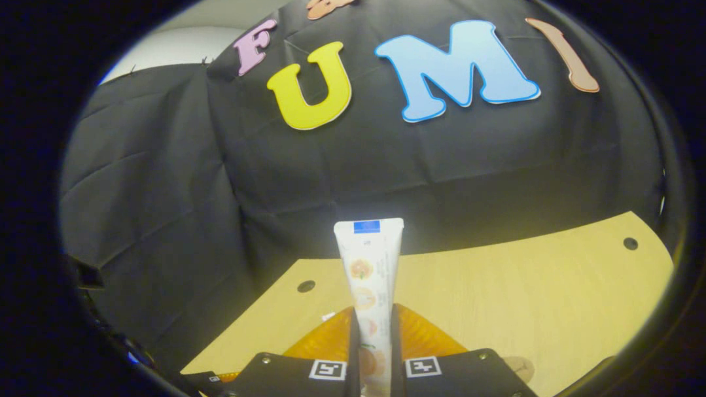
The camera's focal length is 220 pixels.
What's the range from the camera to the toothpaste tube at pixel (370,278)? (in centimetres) Looks like 10.9cm.
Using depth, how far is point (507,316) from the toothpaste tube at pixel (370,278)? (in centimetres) The distance is about 29.1cm.
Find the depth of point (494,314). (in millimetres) 225mm.
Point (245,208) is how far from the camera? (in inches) Roughly 33.5in.
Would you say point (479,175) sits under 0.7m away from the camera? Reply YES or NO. YES
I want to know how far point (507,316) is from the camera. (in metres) Point (507,316) sits about 0.207m away.
